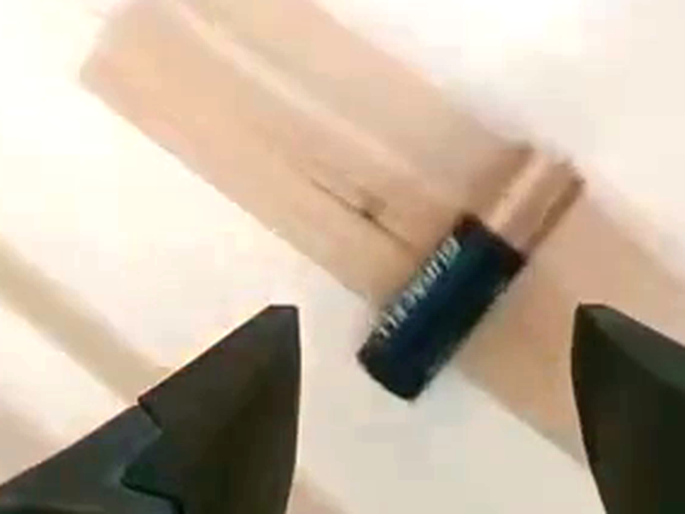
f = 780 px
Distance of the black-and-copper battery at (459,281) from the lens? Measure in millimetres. roughly 133 millimeters
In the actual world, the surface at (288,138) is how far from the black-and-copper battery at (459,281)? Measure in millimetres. roughly 41 millimeters
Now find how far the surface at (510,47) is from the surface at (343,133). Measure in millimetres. roughly 34 millimeters
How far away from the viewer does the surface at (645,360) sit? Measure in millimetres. roughly 84 millimeters
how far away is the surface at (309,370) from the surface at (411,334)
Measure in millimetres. roughly 25 millimeters
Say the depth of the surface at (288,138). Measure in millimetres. roughly 145 millimeters
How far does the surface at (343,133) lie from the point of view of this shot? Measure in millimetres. roughly 144 millimeters
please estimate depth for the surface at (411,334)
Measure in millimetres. roughly 136 millimeters
